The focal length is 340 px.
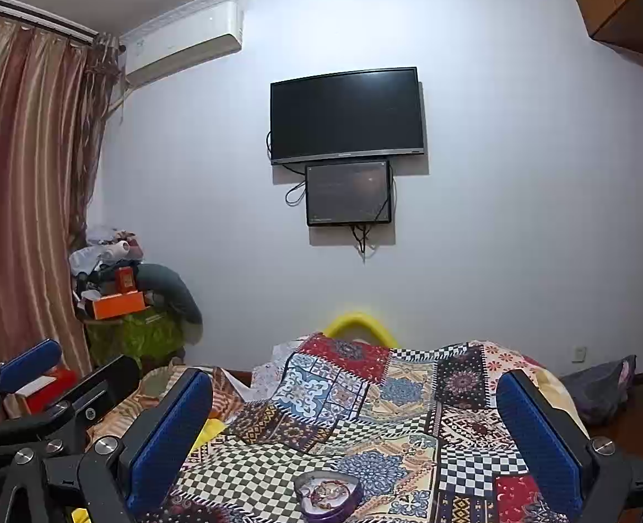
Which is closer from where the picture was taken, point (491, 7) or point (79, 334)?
point (491, 7)

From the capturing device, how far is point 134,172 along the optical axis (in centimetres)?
190.6

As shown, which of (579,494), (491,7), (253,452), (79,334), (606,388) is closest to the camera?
(579,494)

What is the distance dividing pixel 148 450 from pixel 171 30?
7.568 ft

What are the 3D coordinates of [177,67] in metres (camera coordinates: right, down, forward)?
(-0.927, -1.218, 1.756)

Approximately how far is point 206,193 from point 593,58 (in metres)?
2.309

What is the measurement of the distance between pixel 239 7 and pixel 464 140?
1526 mm

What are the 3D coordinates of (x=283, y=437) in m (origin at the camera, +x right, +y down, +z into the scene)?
(-0.084, 0.358, 0.632)

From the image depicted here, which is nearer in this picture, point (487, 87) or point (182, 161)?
point (487, 87)

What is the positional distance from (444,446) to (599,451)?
1.761 ft

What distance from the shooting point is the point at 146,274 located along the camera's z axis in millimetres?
1591

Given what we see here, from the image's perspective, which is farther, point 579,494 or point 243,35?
point 243,35

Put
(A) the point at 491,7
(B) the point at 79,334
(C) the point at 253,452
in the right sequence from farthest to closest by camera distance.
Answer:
(B) the point at 79,334, (A) the point at 491,7, (C) the point at 253,452

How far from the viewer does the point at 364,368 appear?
0.897 metres

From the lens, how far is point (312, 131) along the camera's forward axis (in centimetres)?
153.3

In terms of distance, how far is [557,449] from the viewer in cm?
7.2

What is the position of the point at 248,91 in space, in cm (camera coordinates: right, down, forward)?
(-41.0, -92.4, 166.4)

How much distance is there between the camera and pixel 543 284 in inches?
55.09

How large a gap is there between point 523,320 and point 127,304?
1954mm

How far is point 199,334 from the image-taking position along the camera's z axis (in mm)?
1903

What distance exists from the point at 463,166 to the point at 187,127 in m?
1.519

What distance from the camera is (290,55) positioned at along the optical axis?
158.4 cm

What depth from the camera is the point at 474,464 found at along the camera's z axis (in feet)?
1.366
